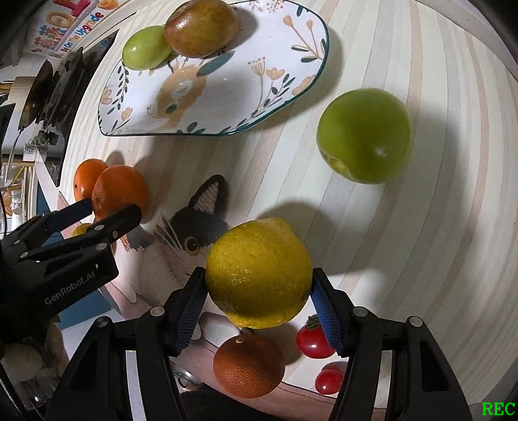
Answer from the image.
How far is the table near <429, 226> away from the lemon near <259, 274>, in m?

0.125

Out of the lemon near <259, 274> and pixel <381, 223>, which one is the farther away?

pixel <381, 223>

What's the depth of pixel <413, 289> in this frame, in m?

0.111

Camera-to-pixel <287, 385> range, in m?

0.140

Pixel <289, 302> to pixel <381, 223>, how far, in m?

0.083

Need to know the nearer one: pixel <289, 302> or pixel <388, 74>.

pixel <289, 302>

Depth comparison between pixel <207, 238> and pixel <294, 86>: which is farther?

pixel <207, 238>

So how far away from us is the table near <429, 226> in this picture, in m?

0.108

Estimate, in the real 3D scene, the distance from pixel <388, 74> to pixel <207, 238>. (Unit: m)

0.204

